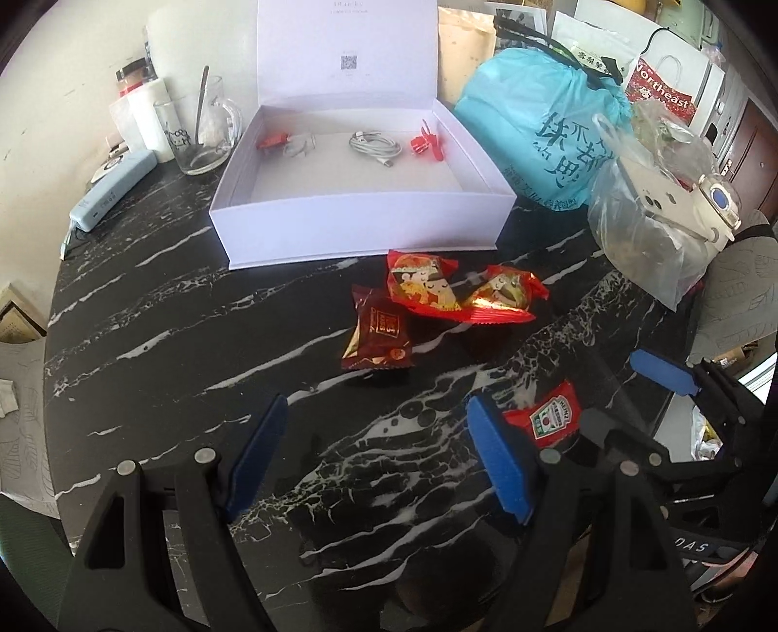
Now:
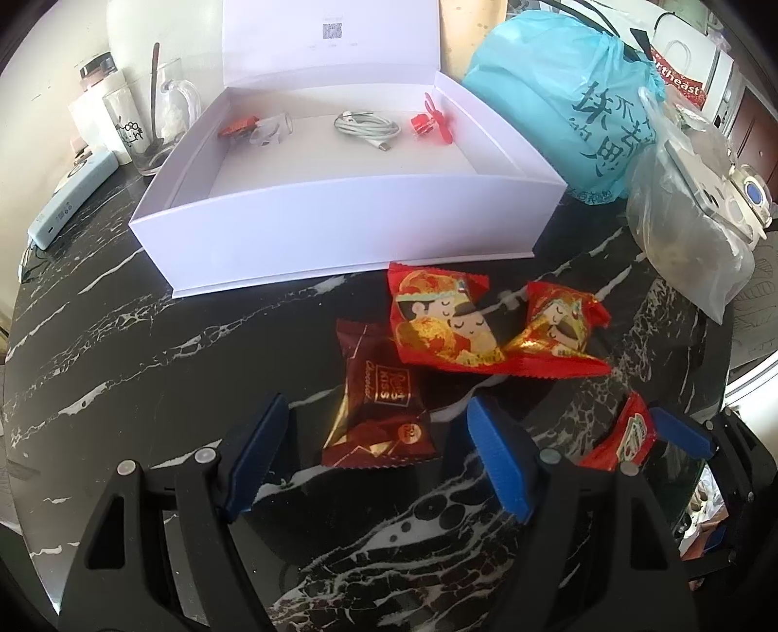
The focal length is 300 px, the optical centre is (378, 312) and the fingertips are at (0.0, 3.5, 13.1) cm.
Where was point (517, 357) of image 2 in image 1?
[469, 309]
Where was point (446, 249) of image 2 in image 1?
[430, 242]
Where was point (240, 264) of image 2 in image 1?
[285, 247]
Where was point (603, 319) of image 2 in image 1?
[542, 292]
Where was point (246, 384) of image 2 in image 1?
[288, 325]
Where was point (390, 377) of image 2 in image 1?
[386, 318]
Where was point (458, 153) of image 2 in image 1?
[447, 169]
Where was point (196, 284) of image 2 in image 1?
[249, 260]
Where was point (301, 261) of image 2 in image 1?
[327, 247]
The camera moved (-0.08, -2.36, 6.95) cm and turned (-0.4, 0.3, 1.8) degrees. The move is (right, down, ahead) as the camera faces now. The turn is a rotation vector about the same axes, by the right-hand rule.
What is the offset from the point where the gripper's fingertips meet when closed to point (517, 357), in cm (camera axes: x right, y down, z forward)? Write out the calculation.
In image 1: (469, 309)
Lens distortion: too large to triangulate
Estimated depth ≈ 11.7 cm
Right of the camera ≈ 5.9 cm
Down from the camera ≈ 1.9 cm
From the fingertips = (right, down, depth) - fingertips = (5.9, 1.9, 11.7) - (0.0, 3.5, 13.1) = (5.9, -1.6, -1.4) cm
Would closing now pinch that exact spot? no
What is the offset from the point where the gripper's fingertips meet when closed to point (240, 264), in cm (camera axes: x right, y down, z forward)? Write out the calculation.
In image 1: (285, 247)
Lens distortion: too large to triangulate
Estimated depth ≈ 14.0 cm
Right of the camera ≈ -7.0 cm
Down from the camera ≈ -2.4 cm
From the fingertips = (right, down, depth) - fingertips = (-7.0, -2.4, 14.0) - (0.0, 3.5, 13.1) = (-7.0, -5.9, 0.9) cm
Would closing now pinch that exact spot? no
